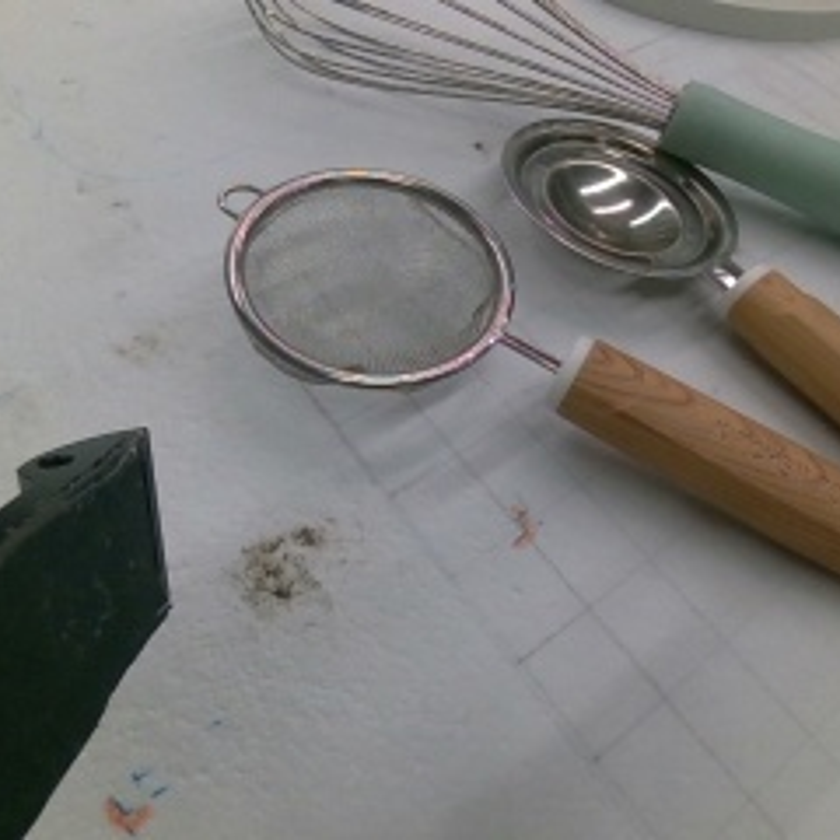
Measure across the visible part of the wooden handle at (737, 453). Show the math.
True size ~ 2.0 cm
Opposite edges: (711, 503), (754, 423)
Size in pixels = sqrt((754 - 711)**2 + (503 - 423)**2) = 91 px
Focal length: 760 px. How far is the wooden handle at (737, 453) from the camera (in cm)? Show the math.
Distance from the camera = focal length * true size / size in pixels = 760 * 2.0 / 91 = 16.7 cm
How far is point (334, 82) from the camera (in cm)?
26.5
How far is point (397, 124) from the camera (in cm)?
25.5
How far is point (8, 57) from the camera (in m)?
0.258
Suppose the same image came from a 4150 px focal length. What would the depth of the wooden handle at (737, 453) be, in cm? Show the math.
Distance from the camera = focal length * true size / size in pixels = 4150 * 2.0 / 91 = 91.2 cm
